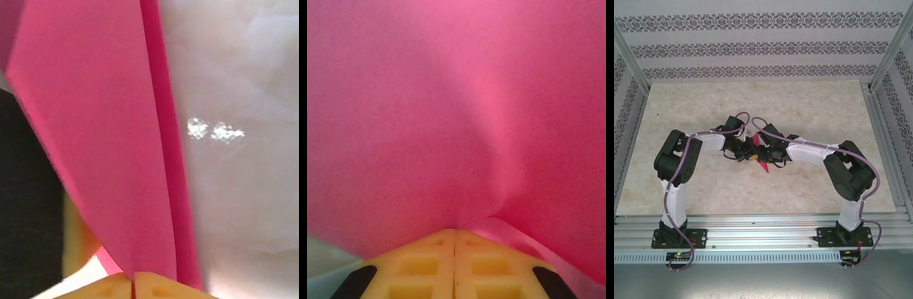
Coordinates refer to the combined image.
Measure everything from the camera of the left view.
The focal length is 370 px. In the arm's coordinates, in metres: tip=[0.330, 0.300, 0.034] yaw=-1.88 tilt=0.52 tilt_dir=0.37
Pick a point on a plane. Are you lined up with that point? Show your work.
Plane: at (95, 101)
Spot straight below the gripper: (161, 258)
Gap right in the image: about -0.011 m
Gap up in the image: about 0.048 m
Image right, in the arm's axes = (cos(yaw), sin(yaw)) = (cos(-1.88), sin(-1.88)) = (-0.304, -0.953)
Image up, in the arm's axes = (-sin(yaw), cos(yaw)) = (0.953, -0.304)
Move = gap right * image right + gap up * image up = -0.011 * (-0.304, -0.953) + 0.048 * (0.953, -0.304) = (0.049, -0.004) m
Target = tip + move = (0.330, 0.300) + (0.049, -0.004) = (0.379, 0.296) m
Length of the move = sqrt(0.049^2 + (-0.004)^2) = 0.049 m
Lined up (within 0.02 m)? 0.049 >= 0.02, so no
